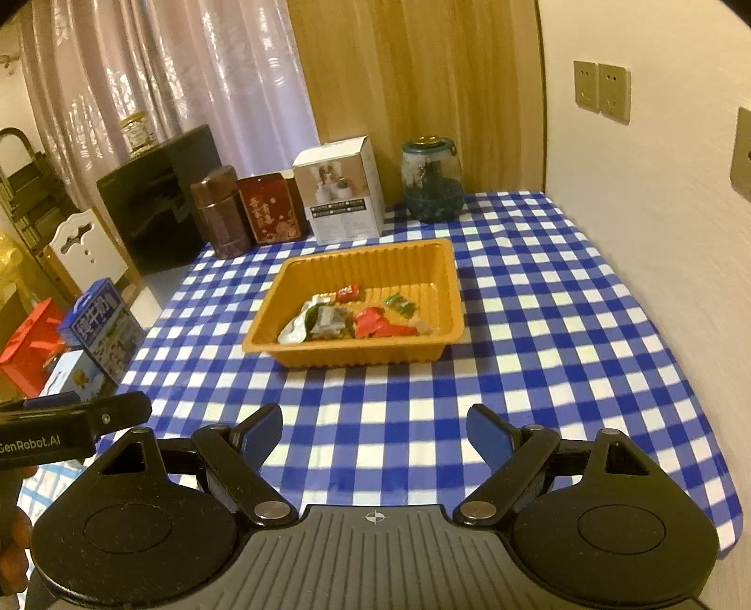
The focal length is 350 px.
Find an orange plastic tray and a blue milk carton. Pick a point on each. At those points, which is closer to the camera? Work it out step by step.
Orange plastic tray: pixel (418, 270), depth ≈ 53.8 cm
Blue milk carton: pixel (100, 324), depth ≈ 80.6 cm
Depths: 53.8 < 80.6
Closer: orange plastic tray
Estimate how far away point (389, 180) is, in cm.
74.4
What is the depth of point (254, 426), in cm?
10.0
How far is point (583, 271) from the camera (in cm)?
50.4
